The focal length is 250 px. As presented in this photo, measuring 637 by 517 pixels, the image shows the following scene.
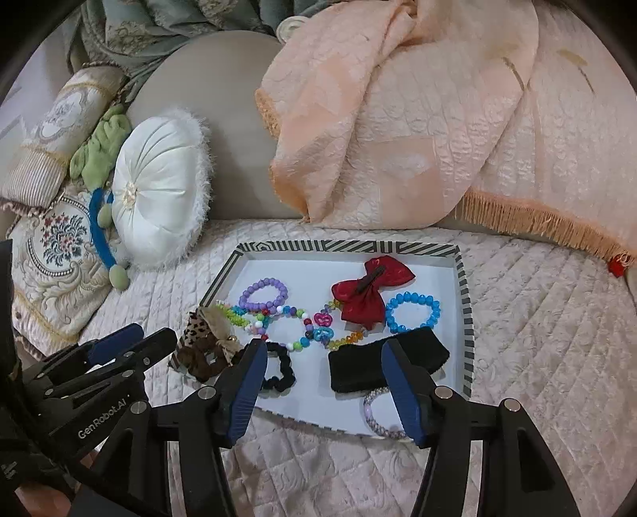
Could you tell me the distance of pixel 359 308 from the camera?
0.268m

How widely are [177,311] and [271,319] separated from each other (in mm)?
194

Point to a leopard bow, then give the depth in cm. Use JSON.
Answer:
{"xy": [198, 338], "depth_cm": 28.3}

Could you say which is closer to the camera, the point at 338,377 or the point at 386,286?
the point at 338,377

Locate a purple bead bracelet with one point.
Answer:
(263, 294)

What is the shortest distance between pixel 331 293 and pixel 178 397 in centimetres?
24.8

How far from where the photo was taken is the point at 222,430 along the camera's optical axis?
62mm

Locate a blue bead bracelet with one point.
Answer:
(414,312)

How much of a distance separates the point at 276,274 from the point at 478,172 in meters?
0.322

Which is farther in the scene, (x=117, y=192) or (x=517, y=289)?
(x=117, y=192)

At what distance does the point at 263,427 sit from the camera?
21.8cm

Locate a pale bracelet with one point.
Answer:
(376, 414)

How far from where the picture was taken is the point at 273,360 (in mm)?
268

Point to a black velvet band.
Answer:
[382, 358]

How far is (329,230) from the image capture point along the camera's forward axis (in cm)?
42.1

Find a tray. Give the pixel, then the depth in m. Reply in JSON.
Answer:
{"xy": [346, 247], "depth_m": 0.329}

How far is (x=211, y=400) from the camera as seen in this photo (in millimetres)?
72

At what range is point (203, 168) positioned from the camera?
15.90 inches

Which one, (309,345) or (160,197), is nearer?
(309,345)

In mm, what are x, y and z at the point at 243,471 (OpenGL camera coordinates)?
(-78, -191, -185)

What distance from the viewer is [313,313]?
0.301 metres

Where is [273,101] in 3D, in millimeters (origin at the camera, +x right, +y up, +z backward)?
(-81, 316, -340)

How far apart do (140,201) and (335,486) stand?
59.1 centimetres
